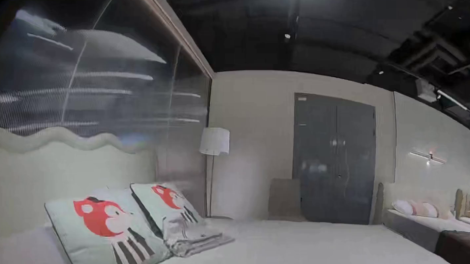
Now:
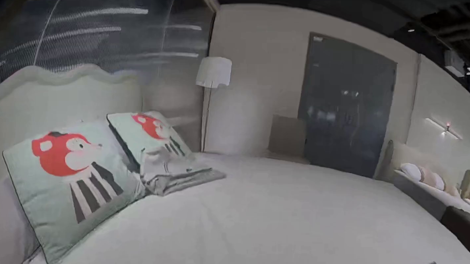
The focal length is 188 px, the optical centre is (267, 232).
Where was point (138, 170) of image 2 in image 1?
[161, 235]
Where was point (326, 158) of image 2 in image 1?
[323, 211]
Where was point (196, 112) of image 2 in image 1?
[201, 179]
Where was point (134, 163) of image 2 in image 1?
[155, 228]
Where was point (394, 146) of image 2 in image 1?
[384, 188]
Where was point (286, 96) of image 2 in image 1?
[280, 158]
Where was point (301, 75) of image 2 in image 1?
[291, 136]
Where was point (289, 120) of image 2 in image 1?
[284, 181]
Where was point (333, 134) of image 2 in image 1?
[326, 187]
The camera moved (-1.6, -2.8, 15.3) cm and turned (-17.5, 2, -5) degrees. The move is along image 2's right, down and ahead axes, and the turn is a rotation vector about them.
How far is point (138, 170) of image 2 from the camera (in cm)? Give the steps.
In image 1: (161, 235)
Lens distortion: too large to triangulate
Estimated depth ≈ 62.6 cm
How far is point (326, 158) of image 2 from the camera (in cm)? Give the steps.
In image 1: (323, 211)
Lens distortion: too large to triangulate
Estimated depth ≈ 266.1 cm
